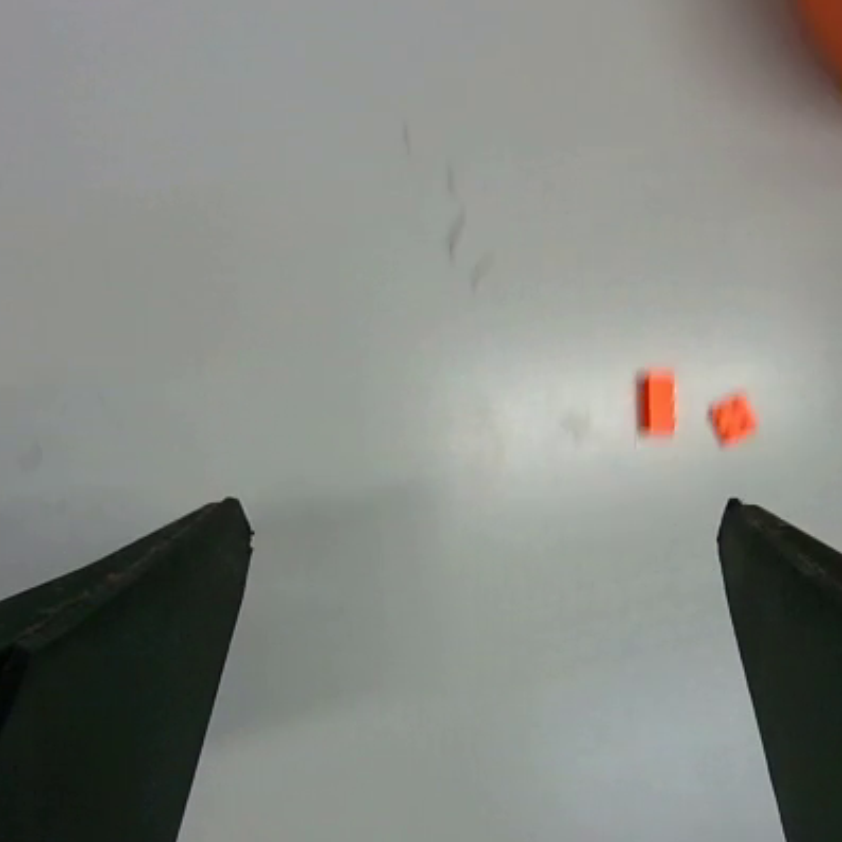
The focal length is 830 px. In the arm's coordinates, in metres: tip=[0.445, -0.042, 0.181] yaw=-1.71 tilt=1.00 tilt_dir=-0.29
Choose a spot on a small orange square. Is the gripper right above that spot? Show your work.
Small orange square: pixel (732, 416)
Going straight down, the gripper lands at: (400, 517)
Error right in the image: about 0.136 m
Error up in the image: about 0.039 m
Image right, in the arm's axes = (cos(yaw), sin(yaw)) = (cos(-1.71), sin(-1.71)) = (-0.139, -0.990)
Image up, in the arm's axes = (-sin(yaw), cos(yaw)) = (0.990, -0.139)
Move = error right * image right + error up * image up = 0.136 * (-0.139, -0.990) + 0.039 * (0.990, -0.139) = (0.020, -0.140) m
Target = tip + move = (0.445, -0.042) + (0.020, -0.140) = (0.465, -0.182) m
Distance to move = sqrt(0.020^2 + (-0.140)^2) = 0.141 m
Lined up (within 0.02 m)? 0.141 >= 0.02, so no
